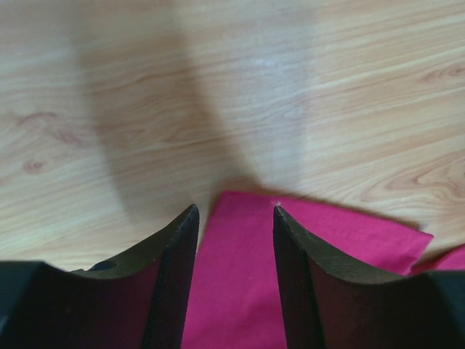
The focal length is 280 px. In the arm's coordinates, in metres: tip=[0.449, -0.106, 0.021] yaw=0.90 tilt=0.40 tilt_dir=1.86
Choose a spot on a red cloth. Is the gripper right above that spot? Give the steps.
Red cloth: at (235, 305)
Spot straight below the gripper: (232, 206)
Gap right in the image ~ 0.002 m
Gap up in the image ~ -0.090 m
Image right, in the arm's axes = (cos(yaw), sin(yaw)) = (cos(0.90), sin(0.90)) = (0.622, 0.783)
Image up, in the arm's axes = (-sin(yaw), cos(yaw)) = (-0.783, 0.622)
Move = gap right * image right + gap up * image up = 0.002 * (0.622, 0.783) + (-0.090) * (-0.783, 0.622) = (0.072, -0.054) m
Target = tip + move = (0.449, -0.106) + (0.072, -0.054) = (0.521, -0.160) m
Distance to move = sqrt(0.072**2 + (-0.054)**2) = 0.090 m
Lined up (within 0.02 m)? 0.090 >= 0.02, so no
